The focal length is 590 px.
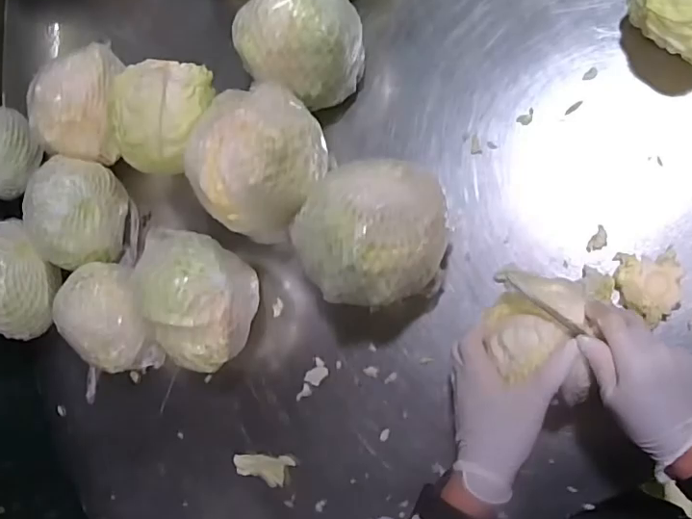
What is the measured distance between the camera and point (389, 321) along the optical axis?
0.592 meters

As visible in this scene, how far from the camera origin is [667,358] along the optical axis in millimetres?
386

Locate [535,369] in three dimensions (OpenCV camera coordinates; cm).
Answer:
(13.7, 8.4, 42.1)

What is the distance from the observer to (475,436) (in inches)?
16.60

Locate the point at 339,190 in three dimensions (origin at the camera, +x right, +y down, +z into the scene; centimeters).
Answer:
(-0.5, -5.6, 49.2)

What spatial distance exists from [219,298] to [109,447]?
31.5cm

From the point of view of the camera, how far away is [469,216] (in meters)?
0.581

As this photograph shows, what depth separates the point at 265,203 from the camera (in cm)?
53.3

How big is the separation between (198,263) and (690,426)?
0.436 metres

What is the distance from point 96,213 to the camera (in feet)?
2.060

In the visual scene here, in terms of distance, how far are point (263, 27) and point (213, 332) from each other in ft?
0.960

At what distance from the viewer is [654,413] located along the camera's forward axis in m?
0.381

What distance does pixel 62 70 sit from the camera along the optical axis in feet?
1.996

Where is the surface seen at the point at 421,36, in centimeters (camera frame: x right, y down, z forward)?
(7.8, -24.8, 62.4)

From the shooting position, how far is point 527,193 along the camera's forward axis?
1.838 feet
